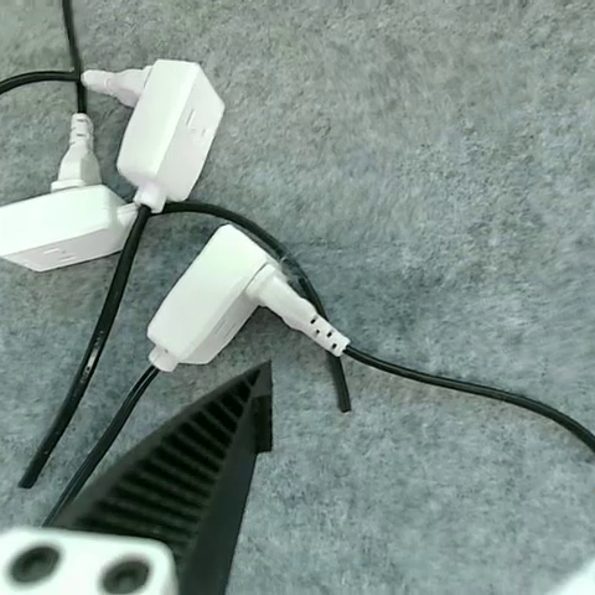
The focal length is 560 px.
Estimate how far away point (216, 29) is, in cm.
24.2
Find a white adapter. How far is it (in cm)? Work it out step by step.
Pixel: (177, 112)
Edges: (143, 68), (191, 189)
Apparent size = √((191 − 143)² + (189 − 68)²) = 130 px
True size ≈ 4.9 cm
Depth = focal length × true size ÷ apparent size = 560 × 4.9 ÷ 130 = 21.1 cm
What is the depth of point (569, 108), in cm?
19.5
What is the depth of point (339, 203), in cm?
21.2
